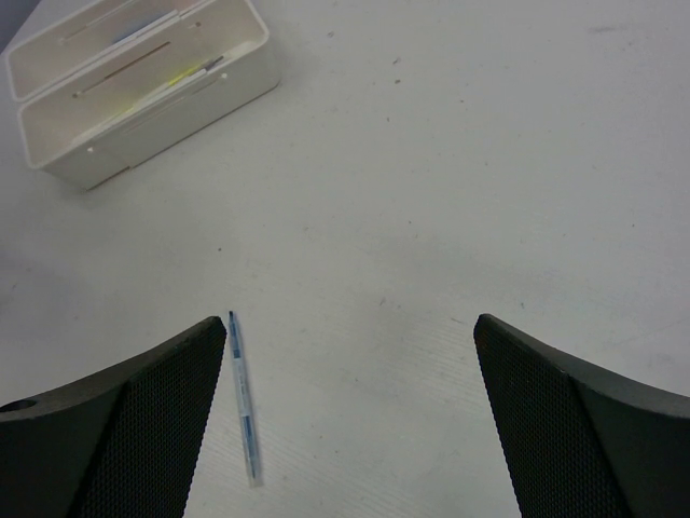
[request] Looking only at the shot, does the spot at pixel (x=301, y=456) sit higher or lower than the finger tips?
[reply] The spot at pixel (x=301, y=456) is lower in the shot.
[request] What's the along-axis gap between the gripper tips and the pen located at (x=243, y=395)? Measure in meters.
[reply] 0.061 meters or so.
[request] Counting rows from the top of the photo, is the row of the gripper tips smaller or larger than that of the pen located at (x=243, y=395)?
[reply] The row number is smaller for the gripper tips.
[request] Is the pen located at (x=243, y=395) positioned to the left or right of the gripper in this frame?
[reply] Left!
